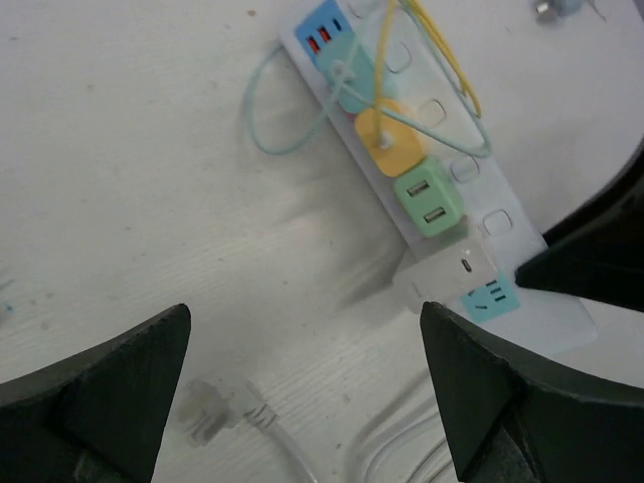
If your gaze crosses the photo side to side and lands on the green adapter later than the white power strip, which edge is it heading toward, right or left?
left

If one sentence says the green adapter is not left of centre and another says the green adapter is not right of centre, which sentence is wrong, the first or the second?
the second

A lid slides in horizontally and hides the yellow plug only after hiding the white power strip. From which side of the image does it enter: right or left?
right

